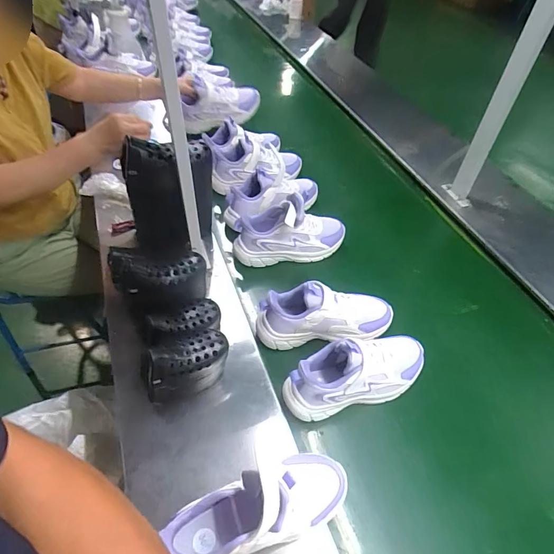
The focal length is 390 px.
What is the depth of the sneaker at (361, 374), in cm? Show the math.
Edges: (282, 394), (424, 353)
Actual size across the view: about 23.6 cm
Size in the image = sqrt((424 - 282)^2 + (394 - 353)^2) = 148 px
Distance from the camera = focal length * actual size / size in the image = 390 * 23.6 / 148 = 62.2 cm
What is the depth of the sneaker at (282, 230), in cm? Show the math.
Edges: (233, 242), (345, 231)
Actual size across the view: about 24.1 cm
Size in the image = sqrt((345 - 233)^2 + (242 - 231)^2) = 113 px
Distance from the camera = focal length * actual size / size in the image = 390 * 24.1 / 113 = 83.2 cm
